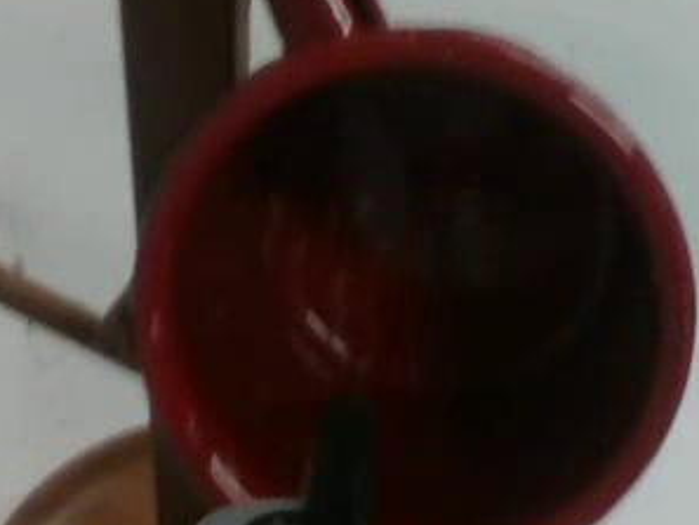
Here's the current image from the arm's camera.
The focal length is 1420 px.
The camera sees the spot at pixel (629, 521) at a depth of 51.1 centimeters.
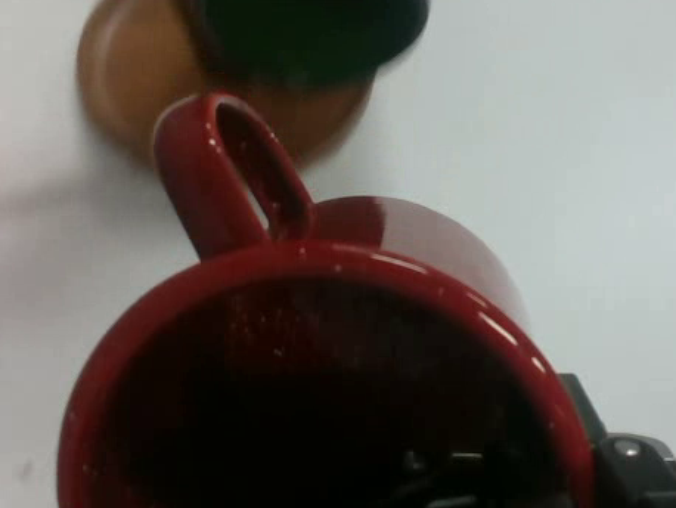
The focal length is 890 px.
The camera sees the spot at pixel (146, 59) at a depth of 45.0 centimeters.
